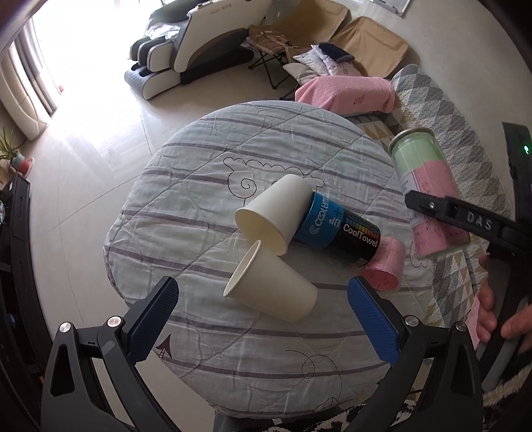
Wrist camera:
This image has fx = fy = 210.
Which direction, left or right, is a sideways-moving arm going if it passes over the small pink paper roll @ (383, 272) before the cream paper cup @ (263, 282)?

left

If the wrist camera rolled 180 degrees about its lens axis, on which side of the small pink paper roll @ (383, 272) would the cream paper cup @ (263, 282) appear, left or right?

right

